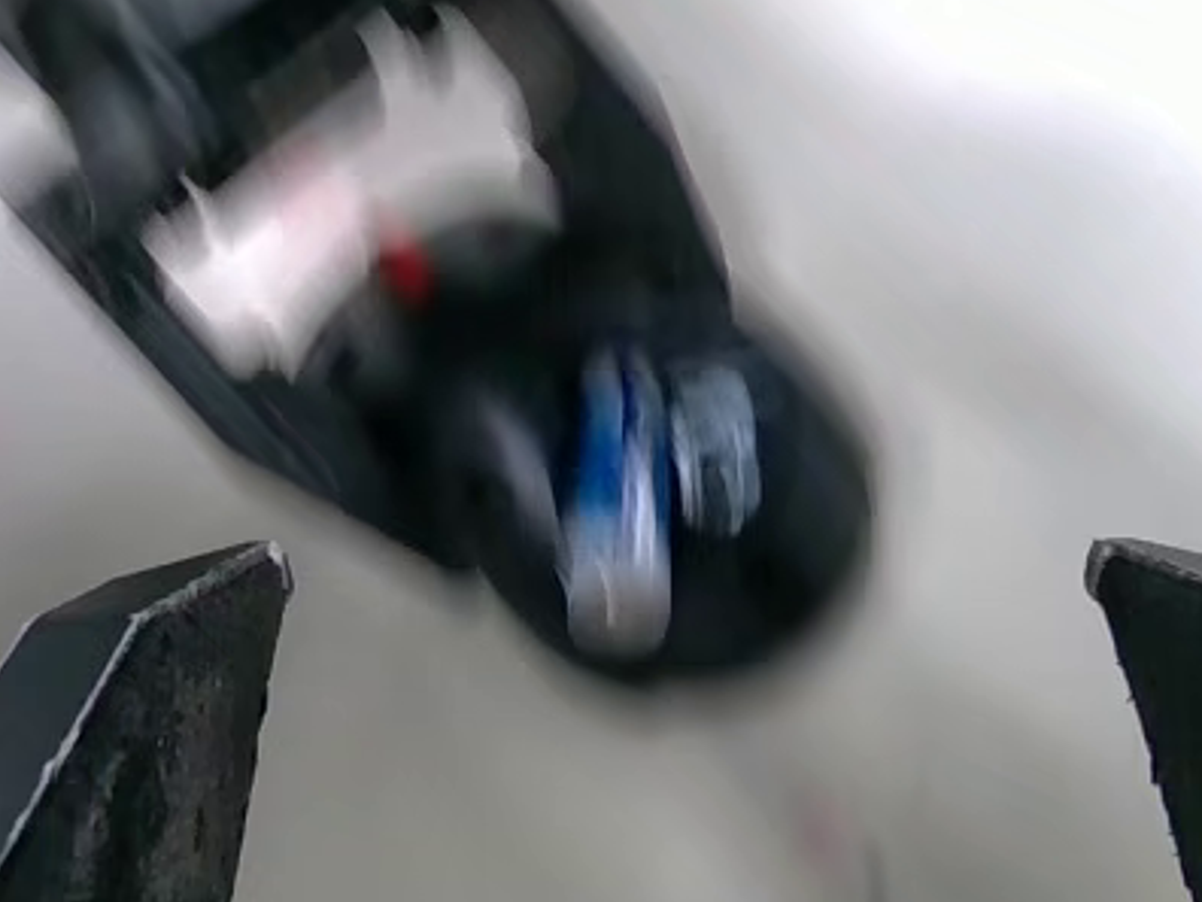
Do you know how wide the blue battery seen at x=611, y=514 is?
The estimated width of the blue battery seen at x=611, y=514 is 1.5 centimeters.
Please estimate the real-world length of the blue battery seen at x=611, y=514, taking its longest visible dimension.
Taking its longest dimension, the blue battery seen at x=611, y=514 measures about 4.5 centimeters.
